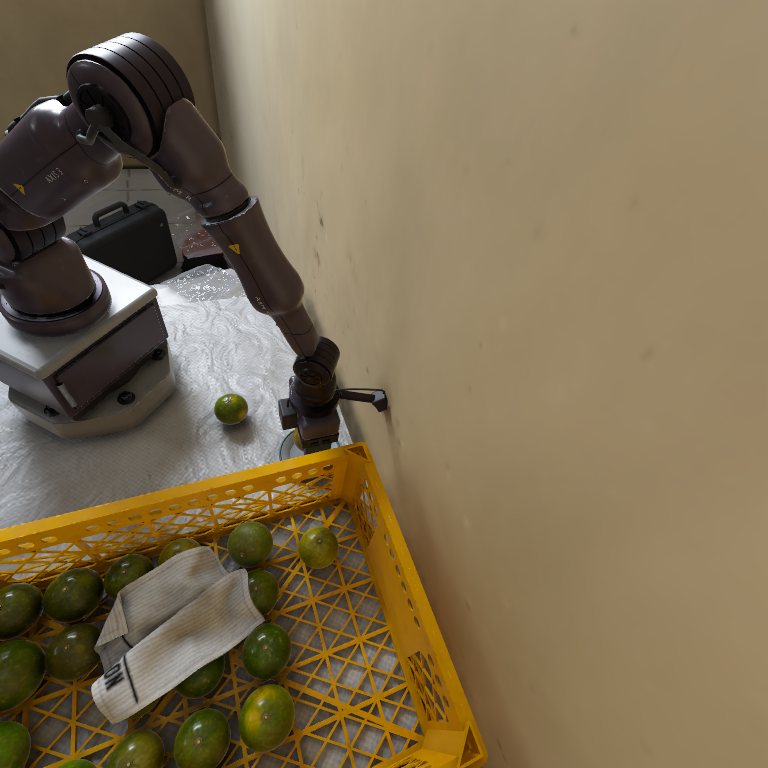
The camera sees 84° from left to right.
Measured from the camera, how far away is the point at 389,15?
1.342 ft

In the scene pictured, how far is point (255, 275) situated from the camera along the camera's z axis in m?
0.419

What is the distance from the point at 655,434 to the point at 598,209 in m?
0.128

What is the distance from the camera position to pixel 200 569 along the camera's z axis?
55.4cm

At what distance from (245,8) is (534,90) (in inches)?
45.21

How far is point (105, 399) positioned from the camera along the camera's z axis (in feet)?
2.219

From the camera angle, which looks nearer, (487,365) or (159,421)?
(487,365)

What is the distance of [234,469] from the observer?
0.688 m

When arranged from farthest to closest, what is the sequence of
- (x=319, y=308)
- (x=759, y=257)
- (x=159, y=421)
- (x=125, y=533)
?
1. (x=319, y=308)
2. (x=159, y=421)
3. (x=125, y=533)
4. (x=759, y=257)

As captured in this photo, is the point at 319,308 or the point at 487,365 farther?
the point at 319,308

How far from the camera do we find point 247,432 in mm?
734

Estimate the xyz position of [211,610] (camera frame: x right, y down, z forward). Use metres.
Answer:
(-0.209, 0.274, 0.513)

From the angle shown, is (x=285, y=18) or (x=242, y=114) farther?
(x=242, y=114)

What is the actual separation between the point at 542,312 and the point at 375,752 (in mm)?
537

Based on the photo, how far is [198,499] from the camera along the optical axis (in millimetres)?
520

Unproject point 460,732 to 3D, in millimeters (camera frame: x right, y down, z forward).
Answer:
(75, 341, 414)

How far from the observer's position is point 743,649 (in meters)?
0.208

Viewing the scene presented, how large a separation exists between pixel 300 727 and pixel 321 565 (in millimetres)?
178

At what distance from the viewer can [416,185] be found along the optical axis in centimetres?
42.1

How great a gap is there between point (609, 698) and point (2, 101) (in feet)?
9.114

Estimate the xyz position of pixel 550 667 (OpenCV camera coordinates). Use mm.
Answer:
(142, 241, 360)

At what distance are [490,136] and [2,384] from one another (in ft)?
2.772

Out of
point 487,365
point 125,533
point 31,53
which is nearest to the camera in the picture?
point 487,365
